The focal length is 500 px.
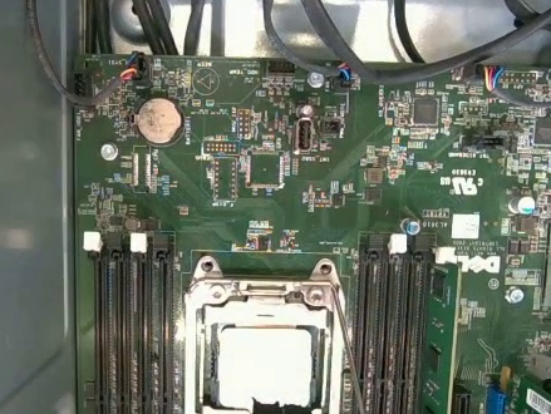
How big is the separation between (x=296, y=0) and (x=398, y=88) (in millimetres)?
66

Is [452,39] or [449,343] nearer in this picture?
[449,343]

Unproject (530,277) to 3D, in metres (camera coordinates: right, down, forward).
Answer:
(0.125, 0.035, 0.247)

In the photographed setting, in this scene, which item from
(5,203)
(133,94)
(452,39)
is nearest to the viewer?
(5,203)

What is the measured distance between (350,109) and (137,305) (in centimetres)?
13.7

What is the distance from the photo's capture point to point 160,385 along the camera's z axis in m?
0.235

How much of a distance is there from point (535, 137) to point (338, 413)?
0.164 metres

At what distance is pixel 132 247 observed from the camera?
0.216 meters

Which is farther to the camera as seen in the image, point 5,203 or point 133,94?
point 133,94

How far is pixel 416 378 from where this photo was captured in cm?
24.3

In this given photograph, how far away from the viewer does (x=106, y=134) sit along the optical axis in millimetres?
231

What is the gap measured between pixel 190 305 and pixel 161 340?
0.074 feet

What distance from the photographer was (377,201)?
240 millimetres

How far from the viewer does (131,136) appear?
23.2cm

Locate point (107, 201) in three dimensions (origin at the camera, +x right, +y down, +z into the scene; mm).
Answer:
(-80, -3, 232)

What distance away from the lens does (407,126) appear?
0.240 metres

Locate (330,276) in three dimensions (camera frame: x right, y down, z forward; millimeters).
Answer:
(26, 34, 239)

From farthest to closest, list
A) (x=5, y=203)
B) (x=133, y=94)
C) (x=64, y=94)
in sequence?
(x=133, y=94)
(x=64, y=94)
(x=5, y=203)

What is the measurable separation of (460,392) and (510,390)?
22 mm

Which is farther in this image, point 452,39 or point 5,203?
point 452,39

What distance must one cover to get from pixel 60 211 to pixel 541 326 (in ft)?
0.782

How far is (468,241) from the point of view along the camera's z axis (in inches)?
9.61

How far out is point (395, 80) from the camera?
0.226 meters
